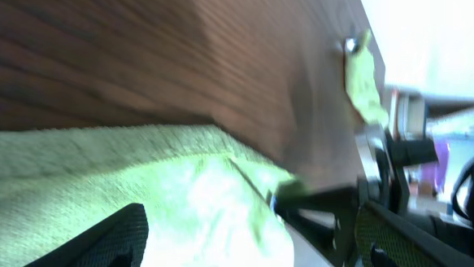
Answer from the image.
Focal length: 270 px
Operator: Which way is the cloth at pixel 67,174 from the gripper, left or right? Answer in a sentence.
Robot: The cloth at pixel 67,174 is positioned to the gripper's left.
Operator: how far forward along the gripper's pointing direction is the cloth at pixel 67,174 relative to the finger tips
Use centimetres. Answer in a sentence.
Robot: In the pointing direction, the distance still to close between the jaws and the cloth at pixel 67,174 is 2.3 cm.
